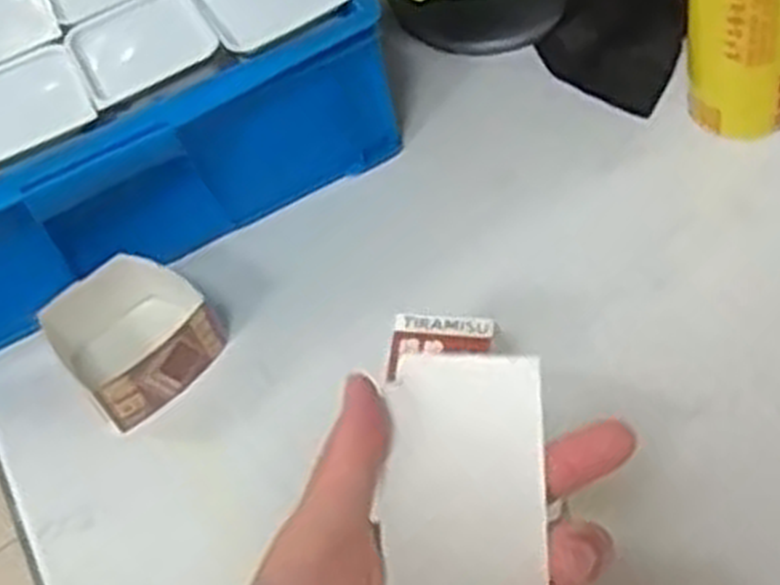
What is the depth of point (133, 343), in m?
0.743
